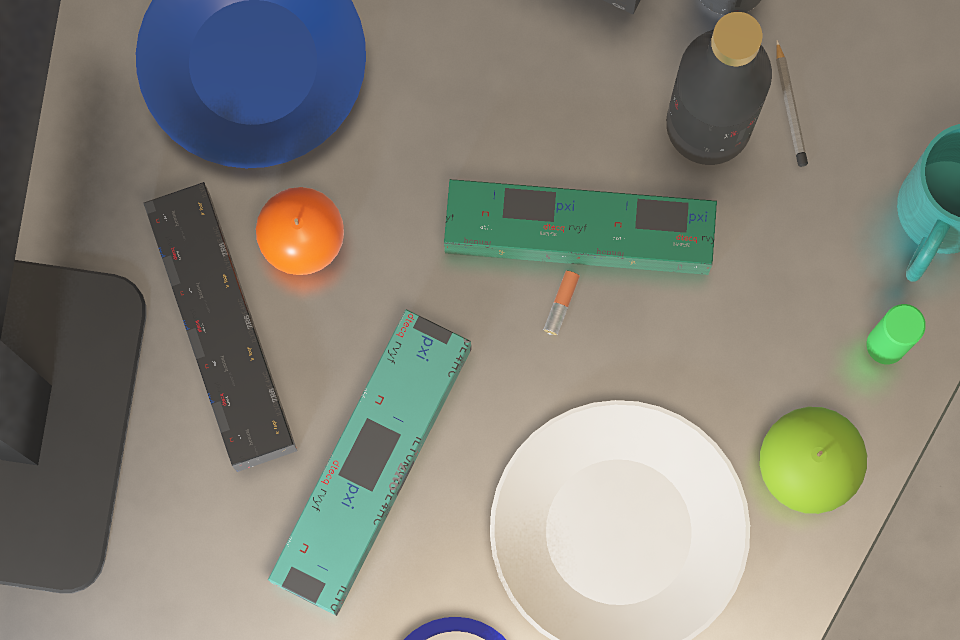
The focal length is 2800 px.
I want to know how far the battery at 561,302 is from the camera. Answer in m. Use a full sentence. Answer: The scene depth at the battery at 561,302 is 1.91m.
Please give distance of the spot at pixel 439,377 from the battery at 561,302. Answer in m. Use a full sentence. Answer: The direct distance between the spot at pixel 439,377 and the battery at 561,302 works out to 0.10m.
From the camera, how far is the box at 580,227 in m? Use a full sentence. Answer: The z-distance from the camera to the box at 580,227 is 1.88m.
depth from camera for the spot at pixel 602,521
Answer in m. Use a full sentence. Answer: Seen from the camera, the spot at pixel 602,521 lies at a depth of 1.89m.
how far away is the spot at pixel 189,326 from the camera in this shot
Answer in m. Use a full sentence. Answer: The spot at pixel 189,326 has a depth from the camera of 1.88m.
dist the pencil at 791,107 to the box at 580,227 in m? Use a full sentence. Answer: The pencil at 791,107 and the box at 580,227 are 0.18m apart.
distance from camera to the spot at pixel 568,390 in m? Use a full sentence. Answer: The estimated depth of the spot at pixel 568,390 from the camera is 1.91m.
